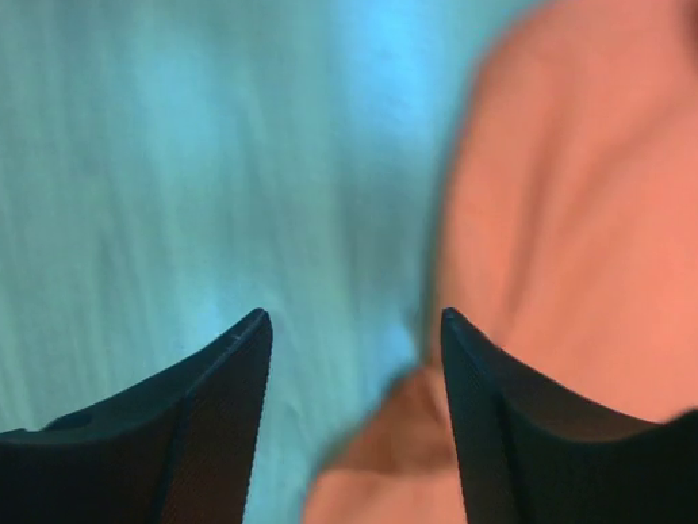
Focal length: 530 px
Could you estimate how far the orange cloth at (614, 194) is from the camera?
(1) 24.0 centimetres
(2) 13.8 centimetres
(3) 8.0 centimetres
1

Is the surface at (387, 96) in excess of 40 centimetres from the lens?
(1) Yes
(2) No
2

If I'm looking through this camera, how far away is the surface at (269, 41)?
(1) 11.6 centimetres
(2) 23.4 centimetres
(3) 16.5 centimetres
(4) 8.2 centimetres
2

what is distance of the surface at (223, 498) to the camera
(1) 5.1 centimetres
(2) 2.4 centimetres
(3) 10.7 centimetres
3

